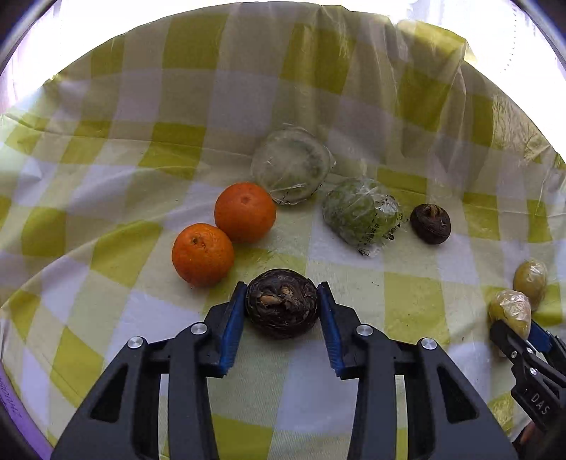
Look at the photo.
breadth of the dark brown round fruit at [282, 307] (millimeters): 36
range to the dark brown round fruit at [282, 307] (millimeters): 98
